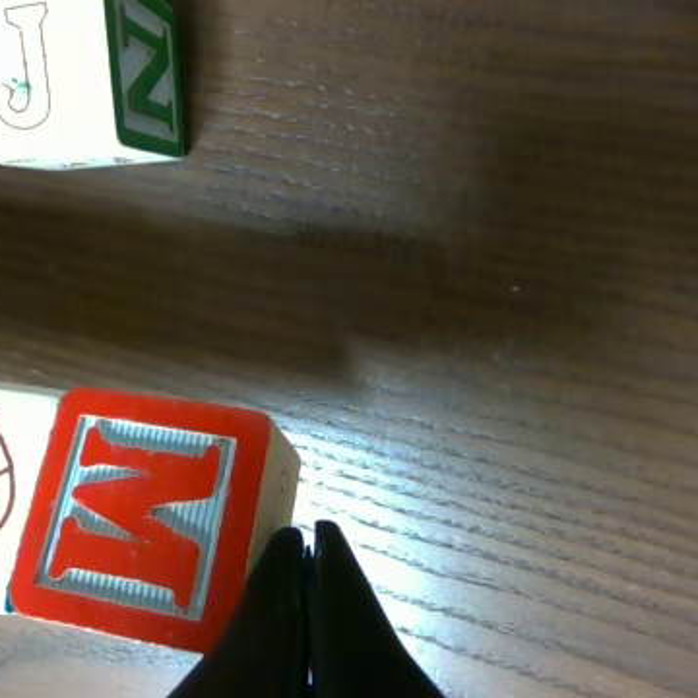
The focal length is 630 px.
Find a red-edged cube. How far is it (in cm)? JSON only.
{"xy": [165, 497], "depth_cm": 7.9}
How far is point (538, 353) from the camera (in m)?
0.122
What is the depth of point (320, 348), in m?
0.131
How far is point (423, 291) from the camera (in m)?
0.124
